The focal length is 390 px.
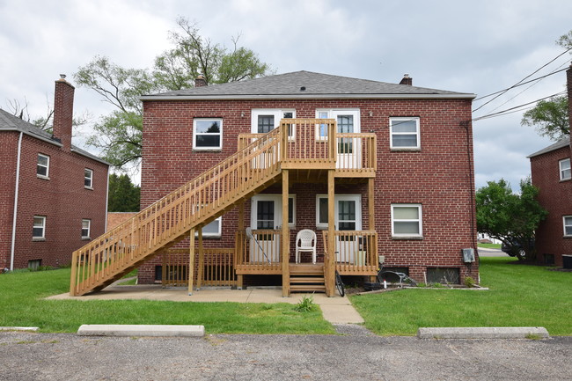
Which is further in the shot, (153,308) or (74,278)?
(74,278)

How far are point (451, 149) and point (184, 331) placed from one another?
10.8 meters

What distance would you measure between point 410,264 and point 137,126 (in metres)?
22.5

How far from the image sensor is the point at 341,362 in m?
5.00

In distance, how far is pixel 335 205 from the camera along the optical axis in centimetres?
1312

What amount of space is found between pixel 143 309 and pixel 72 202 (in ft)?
51.9

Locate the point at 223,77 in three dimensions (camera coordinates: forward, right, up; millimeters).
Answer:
(31734, -5024, 9122)

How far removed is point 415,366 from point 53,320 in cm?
607

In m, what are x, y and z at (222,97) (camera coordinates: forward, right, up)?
(13.49, -2.20, 3.21)

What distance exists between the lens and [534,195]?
22.7m

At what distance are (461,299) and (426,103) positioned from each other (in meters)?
6.93

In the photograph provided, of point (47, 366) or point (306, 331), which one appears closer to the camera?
point (47, 366)

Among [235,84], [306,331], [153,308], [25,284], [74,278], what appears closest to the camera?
[306,331]

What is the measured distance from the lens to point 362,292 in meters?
10.9

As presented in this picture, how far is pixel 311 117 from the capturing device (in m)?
13.5

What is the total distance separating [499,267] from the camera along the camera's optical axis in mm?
20484

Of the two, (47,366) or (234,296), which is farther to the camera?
(234,296)

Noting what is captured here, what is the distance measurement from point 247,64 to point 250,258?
24.3 metres

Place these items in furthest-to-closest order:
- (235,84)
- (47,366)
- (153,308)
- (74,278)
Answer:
(235,84) → (74,278) → (153,308) → (47,366)

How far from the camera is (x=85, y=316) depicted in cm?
726

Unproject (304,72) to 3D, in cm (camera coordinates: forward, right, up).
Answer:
(1686, 81, 507)

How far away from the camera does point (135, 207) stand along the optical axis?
145 feet

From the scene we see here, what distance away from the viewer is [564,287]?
39.3 feet
